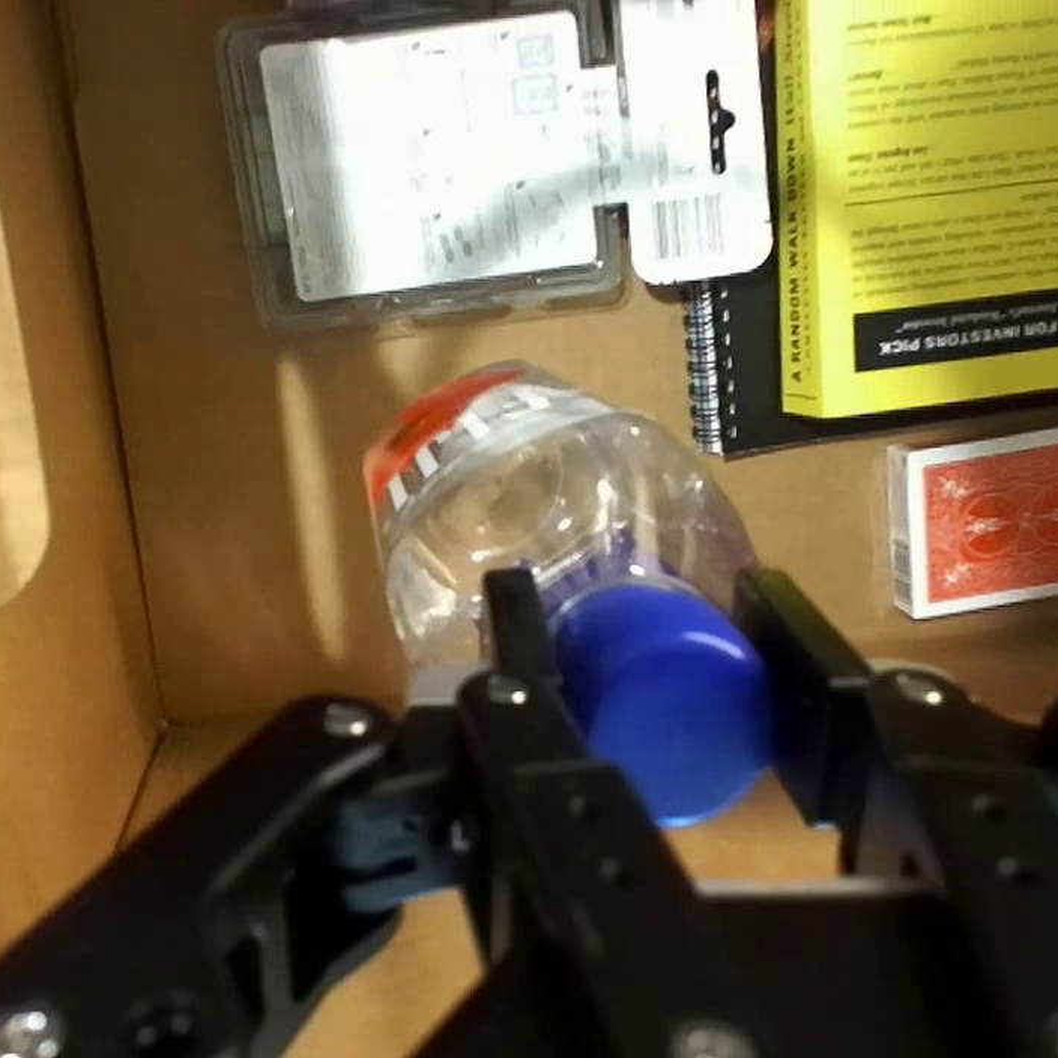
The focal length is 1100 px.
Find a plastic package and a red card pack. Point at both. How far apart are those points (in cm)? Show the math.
Plastic package: pixel (298, 305), depth ≈ 36.7 cm
Red card pack: pixel (1019, 505), depth ≈ 41.4 cm
Gap in the image plane ≈ 27.2 cm
Depth gap = 41.4 - 36.7 = 4.7 cm
Distance = √(gap in the image plane² + depth gap²) = √(27.2² + 4.7²) = 27.6 cm
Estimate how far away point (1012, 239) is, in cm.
36.6
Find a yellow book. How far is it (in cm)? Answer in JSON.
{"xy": [1000, 145], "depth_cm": 35.9}
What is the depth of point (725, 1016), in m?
0.071
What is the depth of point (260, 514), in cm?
40.3
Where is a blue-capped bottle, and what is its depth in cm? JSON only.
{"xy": [532, 478], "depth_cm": 19.7}
